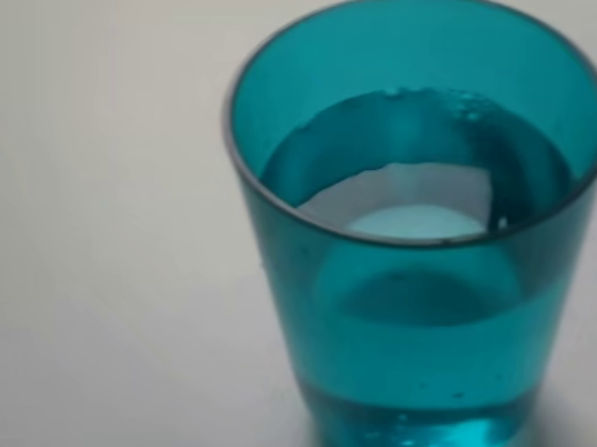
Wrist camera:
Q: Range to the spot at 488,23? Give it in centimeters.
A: I'd estimate 17.0 centimeters.
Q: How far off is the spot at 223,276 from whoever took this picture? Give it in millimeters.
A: 242 millimeters.
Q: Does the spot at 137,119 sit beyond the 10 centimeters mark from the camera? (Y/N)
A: Y
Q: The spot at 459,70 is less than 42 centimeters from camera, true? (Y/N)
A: Y
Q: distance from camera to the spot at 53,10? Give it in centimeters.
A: I'd estimate 32.5 centimeters.
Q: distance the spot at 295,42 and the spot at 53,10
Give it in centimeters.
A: That's roughly 18.5 centimeters.
